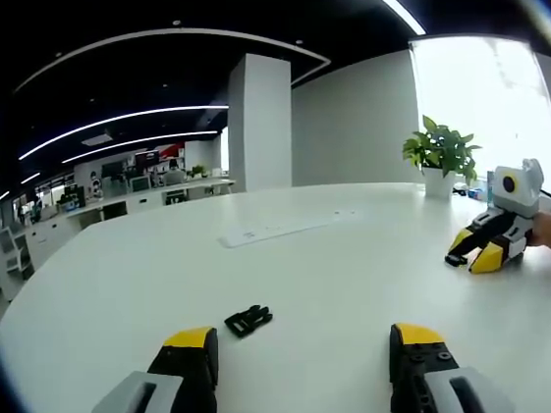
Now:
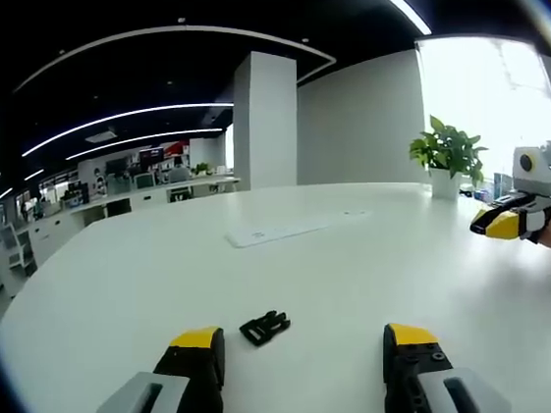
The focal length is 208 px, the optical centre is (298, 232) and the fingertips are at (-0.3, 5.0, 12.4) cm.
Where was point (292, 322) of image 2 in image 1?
[274, 316]
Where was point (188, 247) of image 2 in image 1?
[182, 248]
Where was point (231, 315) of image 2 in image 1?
[220, 311]
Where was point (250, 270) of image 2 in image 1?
[242, 268]
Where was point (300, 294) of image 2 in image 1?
[291, 293]
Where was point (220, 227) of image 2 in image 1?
[214, 228]
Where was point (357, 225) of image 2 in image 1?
[351, 224]
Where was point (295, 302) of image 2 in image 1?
[284, 298]
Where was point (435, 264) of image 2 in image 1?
[427, 262]
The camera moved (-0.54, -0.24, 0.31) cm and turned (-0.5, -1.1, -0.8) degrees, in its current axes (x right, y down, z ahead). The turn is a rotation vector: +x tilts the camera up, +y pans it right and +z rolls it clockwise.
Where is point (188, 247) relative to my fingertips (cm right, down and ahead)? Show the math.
Match in image 1: (182, 248)
Lens distortion: too large to triangulate
Depth ~ 26.1 cm
Right of the camera ~ -15.4 cm
Down from the camera ~ 2.1 cm
From the fingertips = (right, down, depth) - fingertips = (-15.4, 2.1, 26.1) - (-0.3, 5.0, 12.4) = (-15.1, -2.9, 13.7) cm
Between the fingers? no
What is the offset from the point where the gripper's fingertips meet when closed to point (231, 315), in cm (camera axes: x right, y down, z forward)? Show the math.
Match in image 1: (220, 311)
Lens distortion: too large to triangulate
Depth ~ 14.0 cm
Right of the camera ~ -5.0 cm
Down from the camera ~ 6.1 cm
From the fingertips = (right, down, depth) - fingertips = (-5.0, 6.1, 14.0) - (-0.3, 5.0, 12.4) = (-4.7, 1.1, 1.6) cm
Between the fingers? no
